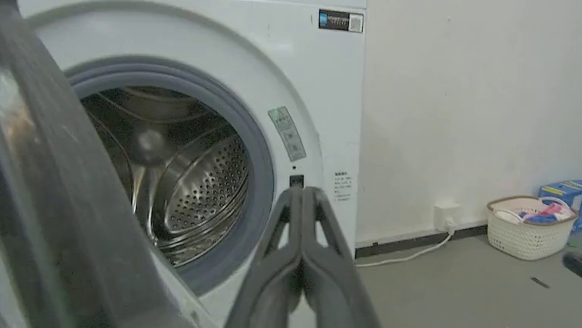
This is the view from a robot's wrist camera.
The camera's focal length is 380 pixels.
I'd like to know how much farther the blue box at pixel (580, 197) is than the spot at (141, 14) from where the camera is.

97 cm

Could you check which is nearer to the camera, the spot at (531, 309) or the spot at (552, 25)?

The spot at (531, 309)

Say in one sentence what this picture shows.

A dark gripper points toward a white front-loading washing machine with its door open, with a light-coloured basket on the floor to the right.

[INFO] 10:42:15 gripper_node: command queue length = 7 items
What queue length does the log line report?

7 items

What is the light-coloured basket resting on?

The basket is on the grey floor.

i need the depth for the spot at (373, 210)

125 cm

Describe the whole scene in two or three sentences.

A white front-loading washing machine stands open on the left, showing its shiny metal drum, with the gripper in front of it. To the right is a pale wall with a white plug and cable near the floor. A light-coloured basket holding some items sits on the grey floor by the wall, with a blue box behind it.

